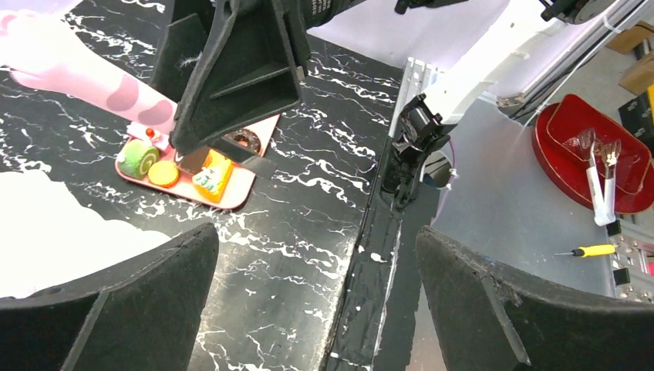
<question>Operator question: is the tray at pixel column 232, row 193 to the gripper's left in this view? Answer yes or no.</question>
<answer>Yes</answer>
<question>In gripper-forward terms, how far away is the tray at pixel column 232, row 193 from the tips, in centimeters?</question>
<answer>Around 26.9 cm</answer>
